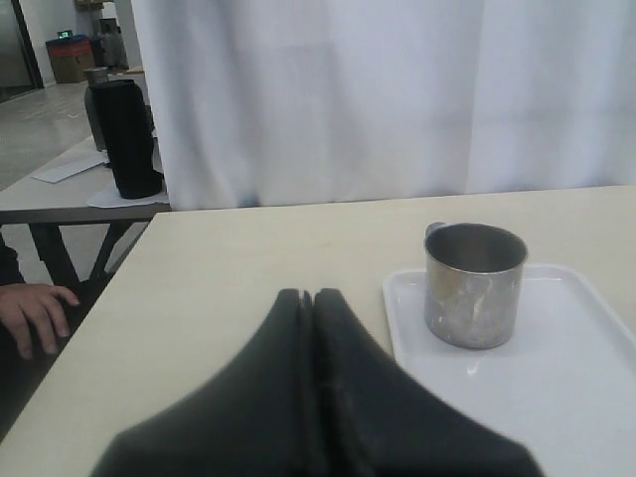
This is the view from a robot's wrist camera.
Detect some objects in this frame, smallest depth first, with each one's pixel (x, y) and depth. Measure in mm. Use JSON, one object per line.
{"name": "white tray", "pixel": [563, 386], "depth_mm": 386}
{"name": "stainless steel cup", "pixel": [474, 270], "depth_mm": 473}
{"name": "white curtain", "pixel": [253, 101], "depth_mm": 667}
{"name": "black cylindrical speaker", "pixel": [119, 106], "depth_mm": 771}
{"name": "white paper sheet", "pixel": [108, 197], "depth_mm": 860}
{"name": "white paper sheet", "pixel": [54, 175], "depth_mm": 1009}
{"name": "brown box", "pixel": [69, 62], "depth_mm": 4562}

